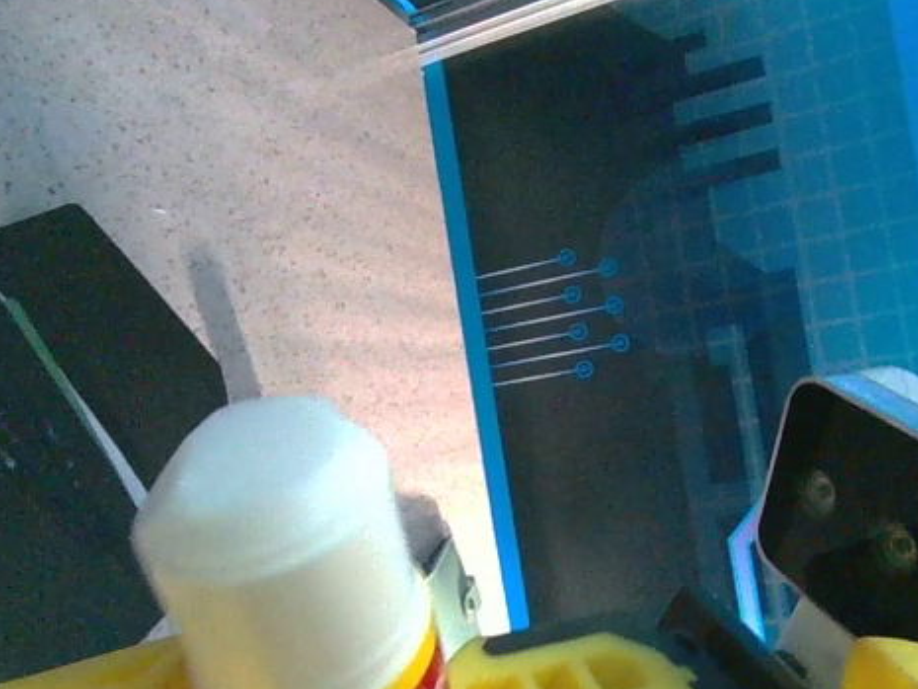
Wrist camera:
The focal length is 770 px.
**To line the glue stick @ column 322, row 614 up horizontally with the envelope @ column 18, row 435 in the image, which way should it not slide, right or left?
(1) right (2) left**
(1) right

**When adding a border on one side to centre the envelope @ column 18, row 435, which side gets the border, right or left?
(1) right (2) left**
(2) left

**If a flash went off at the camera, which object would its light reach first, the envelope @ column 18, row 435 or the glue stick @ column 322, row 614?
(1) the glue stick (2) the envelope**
(1) the glue stick

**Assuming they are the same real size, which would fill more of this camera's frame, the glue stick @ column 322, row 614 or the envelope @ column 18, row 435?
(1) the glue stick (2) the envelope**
(1) the glue stick

